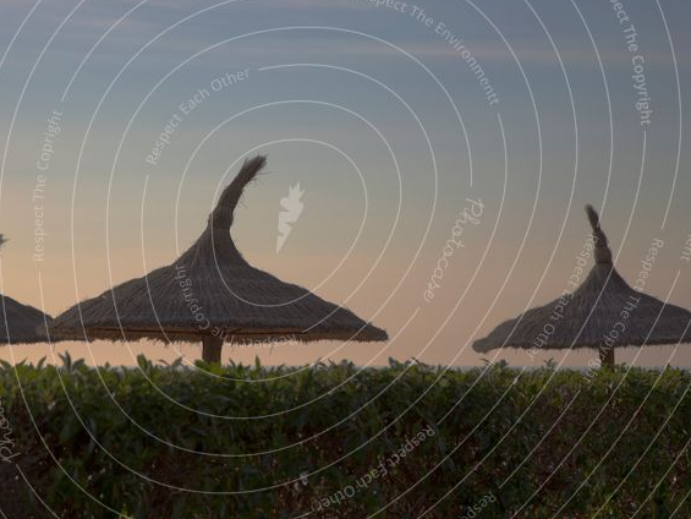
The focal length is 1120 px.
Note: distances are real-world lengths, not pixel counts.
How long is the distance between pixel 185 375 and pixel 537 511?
2924mm

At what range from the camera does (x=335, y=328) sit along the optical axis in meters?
14.0

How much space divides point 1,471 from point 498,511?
343cm

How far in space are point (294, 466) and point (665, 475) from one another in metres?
3.63

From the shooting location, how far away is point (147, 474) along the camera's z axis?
21.8 ft

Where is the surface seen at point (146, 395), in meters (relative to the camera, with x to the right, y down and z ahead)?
(-1.19, 0.82, 6.64)

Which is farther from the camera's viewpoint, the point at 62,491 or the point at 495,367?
the point at 495,367

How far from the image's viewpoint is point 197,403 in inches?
265

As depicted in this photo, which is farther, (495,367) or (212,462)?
(495,367)

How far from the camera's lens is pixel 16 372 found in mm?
6766

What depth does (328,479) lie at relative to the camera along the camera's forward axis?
718cm

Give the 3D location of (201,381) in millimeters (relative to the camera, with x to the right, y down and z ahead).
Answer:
(-890, 751, 6859)

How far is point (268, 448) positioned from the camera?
6922mm

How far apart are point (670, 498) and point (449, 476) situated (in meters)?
2.67

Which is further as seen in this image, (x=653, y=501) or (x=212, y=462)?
(x=653, y=501)

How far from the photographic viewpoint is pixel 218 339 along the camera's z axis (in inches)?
551

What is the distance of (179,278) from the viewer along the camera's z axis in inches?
542

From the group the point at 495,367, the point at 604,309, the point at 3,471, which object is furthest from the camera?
the point at 604,309

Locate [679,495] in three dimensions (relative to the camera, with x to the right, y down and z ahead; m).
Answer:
(2.75, 1.94, 9.38)

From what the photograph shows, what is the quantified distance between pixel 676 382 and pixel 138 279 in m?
7.04

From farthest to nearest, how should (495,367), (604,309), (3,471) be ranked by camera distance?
1. (604,309)
2. (495,367)
3. (3,471)

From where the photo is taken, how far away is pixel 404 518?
24.7 ft

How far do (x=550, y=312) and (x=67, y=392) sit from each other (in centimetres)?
1386
